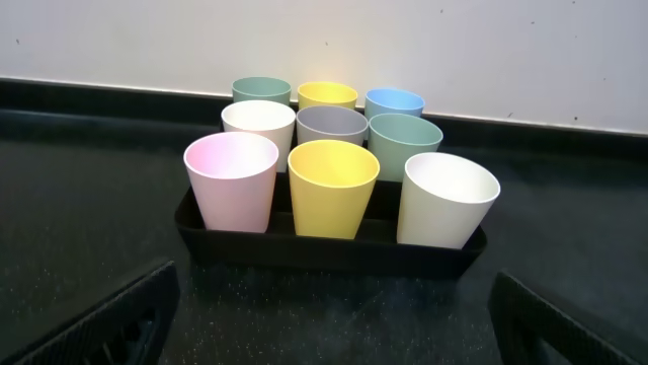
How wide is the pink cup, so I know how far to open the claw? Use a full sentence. The physical width of the pink cup comes out to 6.5 centimeters.
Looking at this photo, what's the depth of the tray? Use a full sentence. The tray lies at roughly 26.5 centimeters from the camera.
